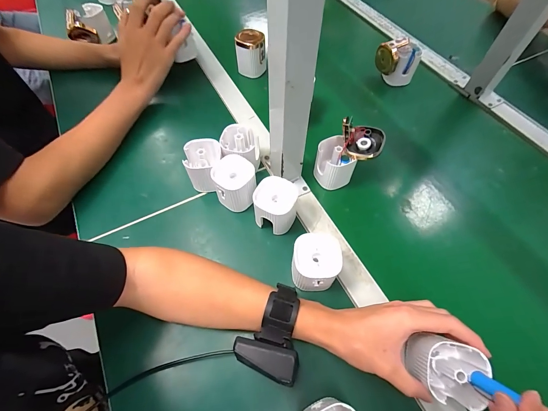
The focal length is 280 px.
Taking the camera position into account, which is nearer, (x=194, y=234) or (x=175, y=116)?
(x=194, y=234)

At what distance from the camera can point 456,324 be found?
0.267 metres

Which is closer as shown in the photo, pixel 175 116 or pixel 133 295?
pixel 133 295

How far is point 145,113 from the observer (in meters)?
0.541

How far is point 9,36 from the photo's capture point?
0.552 metres

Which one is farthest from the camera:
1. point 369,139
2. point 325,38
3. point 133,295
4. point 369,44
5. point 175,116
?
point 325,38

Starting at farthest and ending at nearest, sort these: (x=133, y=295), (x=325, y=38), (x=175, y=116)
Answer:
(x=325, y=38), (x=175, y=116), (x=133, y=295)

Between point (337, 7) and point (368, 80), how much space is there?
0.359 metres

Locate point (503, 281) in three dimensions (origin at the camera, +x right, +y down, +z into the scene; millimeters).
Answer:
(324, 107, 394)

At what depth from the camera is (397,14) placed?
2.967 feet

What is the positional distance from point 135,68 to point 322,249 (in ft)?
1.487

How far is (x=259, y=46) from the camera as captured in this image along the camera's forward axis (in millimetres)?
553

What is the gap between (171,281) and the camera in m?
0.302

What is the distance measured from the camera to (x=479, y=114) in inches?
21.72

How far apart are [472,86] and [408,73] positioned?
12.5 centimetres

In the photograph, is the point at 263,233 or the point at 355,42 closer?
the point at 263,233

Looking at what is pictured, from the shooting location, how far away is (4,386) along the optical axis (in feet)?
0.743

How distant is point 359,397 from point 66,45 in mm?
800

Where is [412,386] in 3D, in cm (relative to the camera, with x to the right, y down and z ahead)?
(13.3, 17.4, 26.9)

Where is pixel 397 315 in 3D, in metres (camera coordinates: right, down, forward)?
(0.123, 0.109, 0.278)

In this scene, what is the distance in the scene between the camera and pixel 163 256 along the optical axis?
1.043ft

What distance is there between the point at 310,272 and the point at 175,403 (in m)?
0.209

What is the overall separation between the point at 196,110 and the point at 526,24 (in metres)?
0.584
